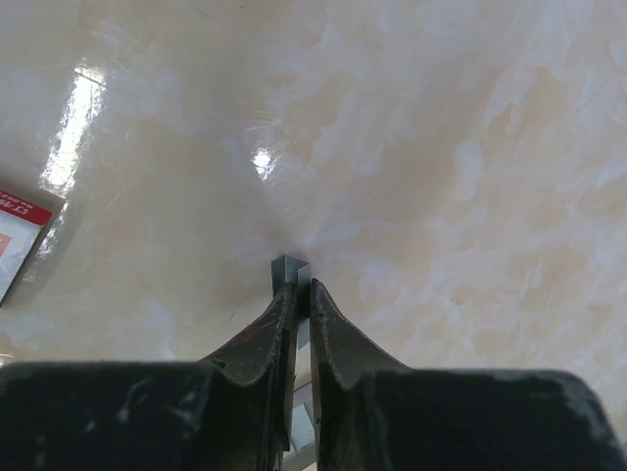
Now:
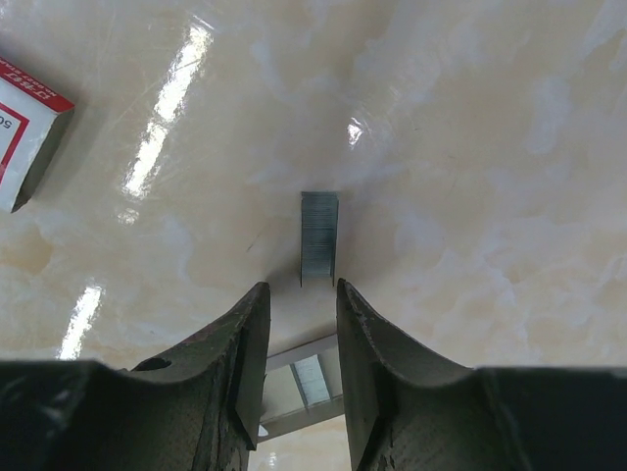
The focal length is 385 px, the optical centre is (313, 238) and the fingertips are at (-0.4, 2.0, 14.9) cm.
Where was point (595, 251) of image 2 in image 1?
[515, 269]
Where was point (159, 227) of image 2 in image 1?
[140, 313]
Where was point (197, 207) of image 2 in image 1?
[178, 288]
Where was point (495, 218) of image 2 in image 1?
[438, 255]
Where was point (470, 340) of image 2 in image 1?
[430, 359]
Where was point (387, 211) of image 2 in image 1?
[351, 264]
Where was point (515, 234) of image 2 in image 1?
[455, 265]
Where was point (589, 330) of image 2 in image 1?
[519, 331]
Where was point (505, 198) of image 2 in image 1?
[443, 238]
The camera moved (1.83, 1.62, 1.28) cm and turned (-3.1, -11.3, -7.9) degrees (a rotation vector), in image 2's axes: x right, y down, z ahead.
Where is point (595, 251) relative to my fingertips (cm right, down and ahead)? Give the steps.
Match in image 1: (515, 269)
Lens distortion: small
With the camera's turn undone = (515, 269) rotated by (3.1, 11.3, 7.9) degrees = (617, 288)
Disparity in y = 288 − 251 = 37 px
Pixels from centre = 288 − 238 = 50 px
Depth = (focal length × move down − pixels from centre × move ahead) ÷ disparity = (385 × 1.62 − 50 × 1.28) ÷ 37 = (623.7 − 64) ÷ 37 = 559.7 ÷ 37 = 15.1 cm
Right of the camera = (x − centre x) × depth ÷ focal length = (595 − 313) × 15.1 ÷ 385 = 11.1 cm
Down from the camera = (y − centre y) × depth ÷ focal length = (251 − 238) × 15.1 ÷ 385 = 0.5 cm
From the fingertips = (right, down, depth) − fingertips = (11.1, 0.5, 15.1) − (-0.4, 2.0, 14.9) = (11.5, -1.5, 0.2) cm
Is that point where the fingertips would close? no
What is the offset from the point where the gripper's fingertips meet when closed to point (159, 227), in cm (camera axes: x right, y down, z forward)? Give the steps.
Match in image 1: (140, 313)
Lens distortion: small
With the camera's turn undone = (140, 313) rotated by (3.1, 11.3, 7.9) degrees = (219, 270)
Disparity in x = 219 − 159 = 60 px
Pixels from centre = 219 − 313 = -94 px
Depth = (focal length × move right − pixels from centre × move ahead) ÷ disparity = (385 × 1.83 − (-94) × 1.28) ÷ 60 = (704.55 − (-120.32)) ÷ 60 = 824.87 ÷ 60 = 13.7 cm
Right of the camera = (x − centre x) × depth ÷ focal length = (159 − 313) × 13.7 ÷ 385 = -5.5 cm
Down from the camera = (y − centre y) × depth ÷ focal length = (227 − 238) × 13.7 ÷ 385 = -0.4 cm
From the fingertips = (right, down, depth) − fingertips = (-5.5, -0.4, 13.7) − (-0.4, 2.0, 14.9) = (-5.1, -2.4, -1.2) cm
Is that point where the fingertips would close? no
